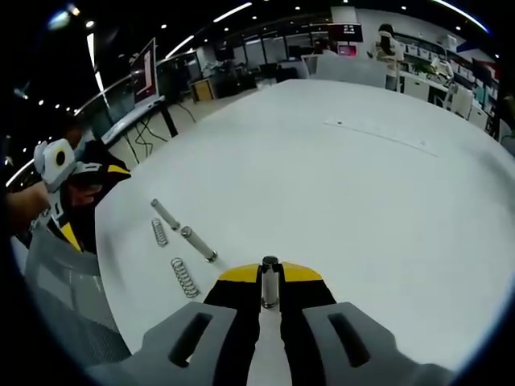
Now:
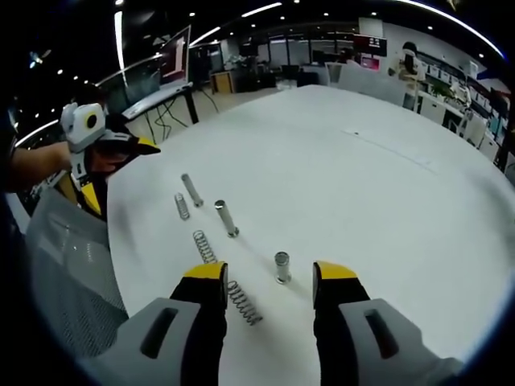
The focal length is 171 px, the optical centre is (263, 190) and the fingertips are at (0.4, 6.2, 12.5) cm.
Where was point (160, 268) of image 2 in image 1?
[146, 299]
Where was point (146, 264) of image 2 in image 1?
[135, 294]
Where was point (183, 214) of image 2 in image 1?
[161, 240]
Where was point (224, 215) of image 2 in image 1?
[197, 242]
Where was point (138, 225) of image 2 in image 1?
[123, 254]
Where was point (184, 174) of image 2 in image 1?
[154, 200]
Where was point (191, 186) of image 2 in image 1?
[163, 210]
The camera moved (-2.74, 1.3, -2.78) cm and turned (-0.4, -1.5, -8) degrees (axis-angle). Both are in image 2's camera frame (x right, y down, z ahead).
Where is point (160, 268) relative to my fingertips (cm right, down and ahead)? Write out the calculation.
Same point in image 1: (146, 299)
Lens distortion: too large to triangulate
Depth by eye ≈ 18.0 cm
Right of the camera ≈ -13.8 cm
Down from the camera ≈ 10.4 cm
Offset = (right, down, depth) - fingertips = (-13.8, 10.4, 18.0) - (0.4, 6.2, 12.5) = (-14.2, 4.2, 5.5) cm
Between the fingers? no
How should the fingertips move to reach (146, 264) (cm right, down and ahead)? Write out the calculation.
Same point in image 1: (135, 294)
Lens distortion: too large to triangulate
Depth by eye ≈ 18.4 cm
Right of the camera ≈ -16.6 cm
Down from the camera ≈ 10.6 cm
Offset = (right, down, depth) - fingertips = (-16.6, 10.6, 18.4) - (0.4, 6.2, 12.5) = (-17.0, 4.4, 5.9) cm
Between the fingers? no
